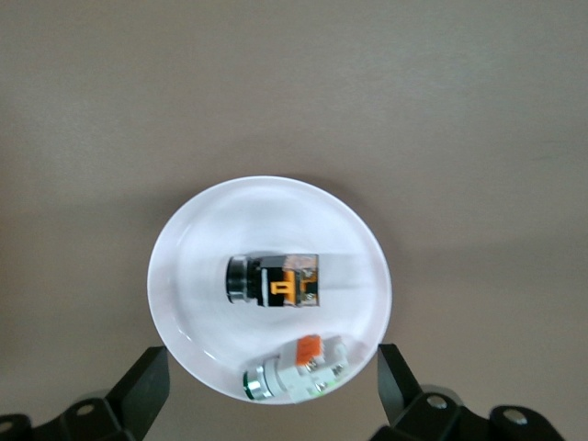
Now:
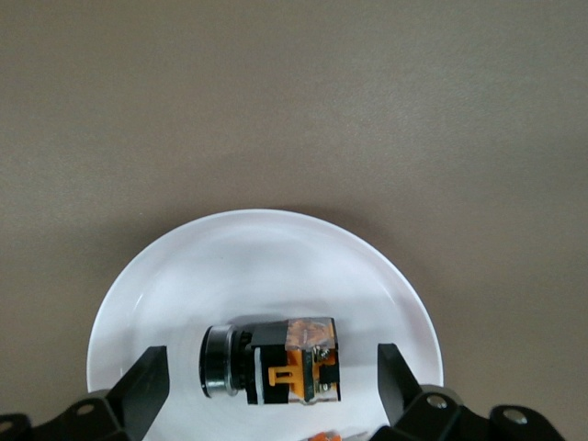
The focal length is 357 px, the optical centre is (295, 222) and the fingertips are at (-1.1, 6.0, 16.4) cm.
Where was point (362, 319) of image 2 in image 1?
[337, 255]
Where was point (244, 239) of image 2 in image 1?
[256, 197]
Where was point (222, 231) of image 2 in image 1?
[240, 191]
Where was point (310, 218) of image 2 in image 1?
[303, 183]
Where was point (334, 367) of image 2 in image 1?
[315, 283]
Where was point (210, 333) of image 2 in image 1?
[232, 261]
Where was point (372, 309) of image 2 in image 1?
[345, 249]
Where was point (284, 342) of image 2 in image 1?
[282, 266]
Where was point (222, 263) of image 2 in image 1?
[240, 213]
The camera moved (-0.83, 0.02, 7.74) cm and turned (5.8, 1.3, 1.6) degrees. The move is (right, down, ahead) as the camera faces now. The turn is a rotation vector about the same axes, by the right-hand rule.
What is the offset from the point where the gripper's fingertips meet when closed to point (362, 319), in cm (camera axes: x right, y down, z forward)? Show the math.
Same point in image 1: (337, 255)
Lens distortion: small
With the camera's turn undone = (337, 255) rotated by (-5.8, -1.3, -1.6) degrees = (331, 291)
Parallax in x = 331 - 362 = -31 px
Pixels from centre = 331 - 295 = 36 px
Depth = (focal length × move right - pixels from centre × move ahead) / parallax = (357 × (-0.83) - 36 × 7.74) / (-31) = (-296.31 - 278.64) / (-31) = -574.95 / (-31) = 18.5 cm
Right of the camera = (x - centre x) × depth / focal length = (362 - 295) × 18.5 / 357 = 3.5 cm
Down from the camera = (y - centre y) × depth / focal length = (319 - 222) × 18.5 / 357 = 5.0 cm
From the fingertips = (right, down, depth) - fingertips = (3.5, 5.0, 18.5) - (-1.1, 6.0, 16.4) = (4.6, -1.0, 2.1) cm
If I closed now, would that point be between the fingertips? no
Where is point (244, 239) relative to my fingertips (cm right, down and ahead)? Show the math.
Same point in image 1: (256, 197)
Lens distortion: small
With the camera's turn undone = (256, 197) rotated by (-5.8, -1.3, -1.6) degrees = (248, 234)
Parallax in y = 234 - 239 = -5 px, too small to triangulate
Depth ≈ 18.6 cm
Right of the camera = (x - centre x) × depth / focal length = (244 - 295) × 18.6 / 357 = -2.7 cm
Down from the camera = (y - centre y) × depth / focal length = (239 - 222) × 18.6 / 357 = 0.9 cm
From the fingertips = (right, down, depth) - fingertips = (-2.7, 0.9, 18.6) - (-1.1, 6.0, 16.4) = (-1.6, -5.1, 2.2) cm
If I closed now, would that point be between the fingertips? no
